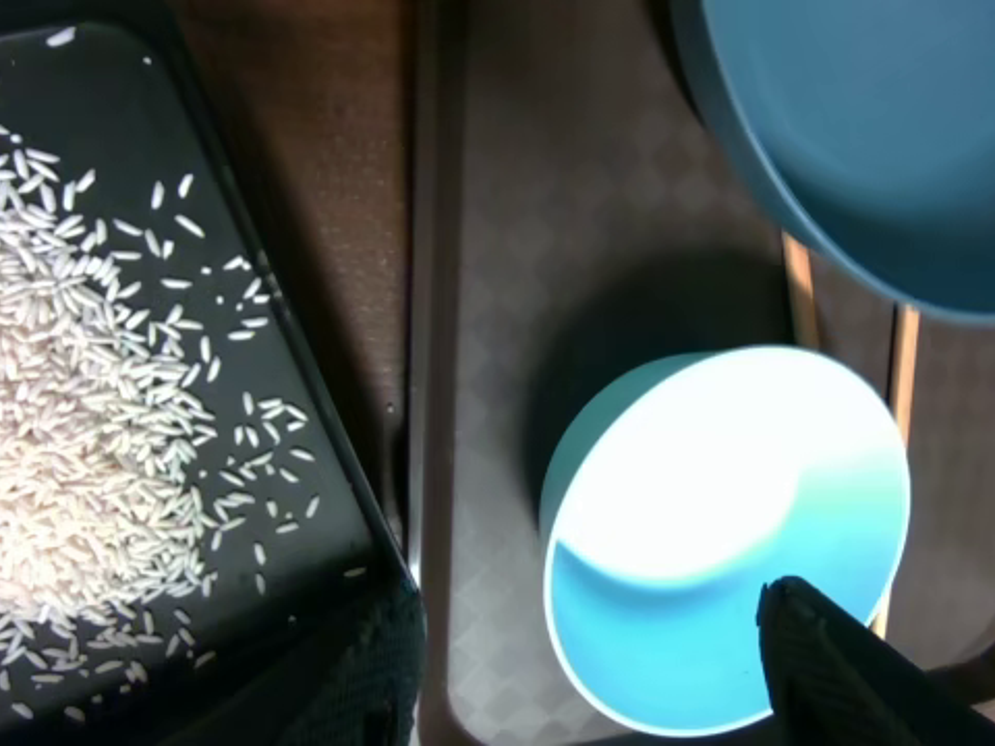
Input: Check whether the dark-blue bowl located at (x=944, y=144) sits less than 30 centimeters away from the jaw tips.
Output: yes
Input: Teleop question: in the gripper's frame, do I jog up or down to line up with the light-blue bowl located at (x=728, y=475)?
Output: down
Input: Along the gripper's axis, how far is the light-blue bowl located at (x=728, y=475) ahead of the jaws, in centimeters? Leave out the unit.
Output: 12.7
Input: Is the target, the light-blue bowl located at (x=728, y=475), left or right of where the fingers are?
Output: right
